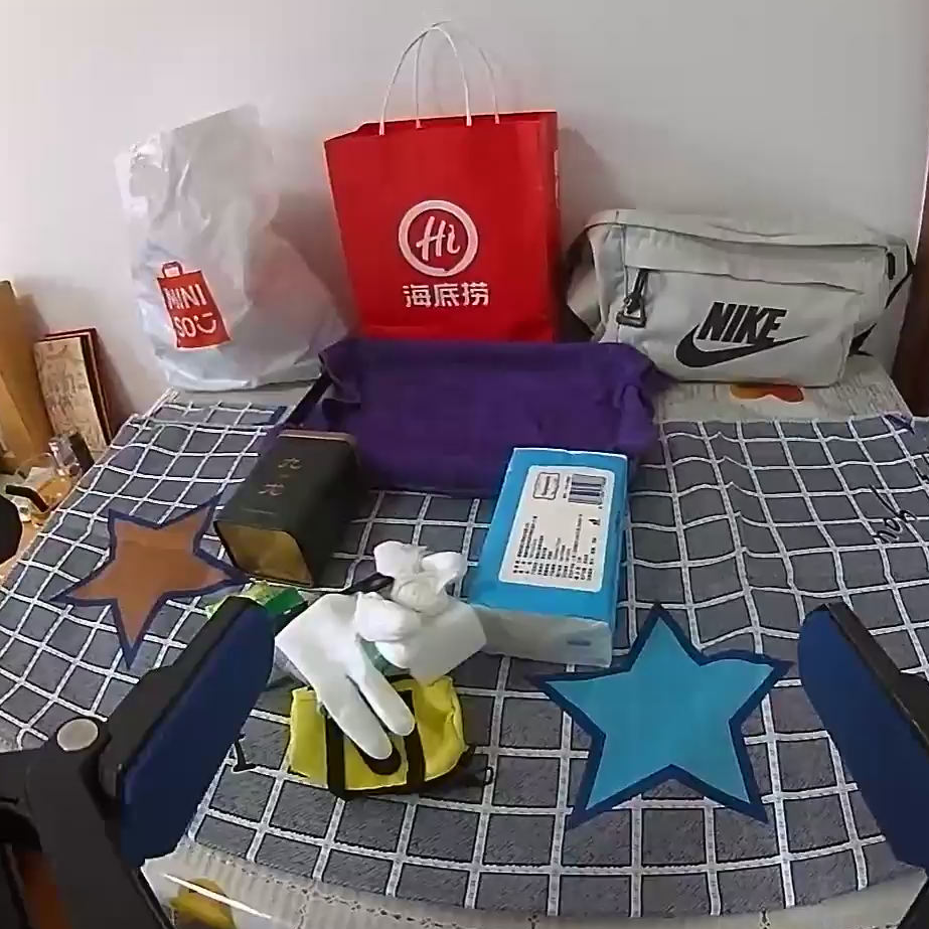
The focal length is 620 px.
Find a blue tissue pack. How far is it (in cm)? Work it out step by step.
Pixel: (543, 588)
Endpoints: (483, 547), (620, 562)
Size in pixels = sqrt((620 - 483)**2 + (562 - 547)**2) = 138 px
Actual size ~ 9.0 cm
Distance = focal length * actual size / size in pixels = 620 * 9.0 / 138 = 40.4 cm
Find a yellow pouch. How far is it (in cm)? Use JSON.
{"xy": [324, 756], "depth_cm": 31.0}
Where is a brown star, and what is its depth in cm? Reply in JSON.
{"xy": [157, 561], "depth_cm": 46.2}
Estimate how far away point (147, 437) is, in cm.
61.4
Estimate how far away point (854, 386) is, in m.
0.655
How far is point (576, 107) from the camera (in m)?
0.644
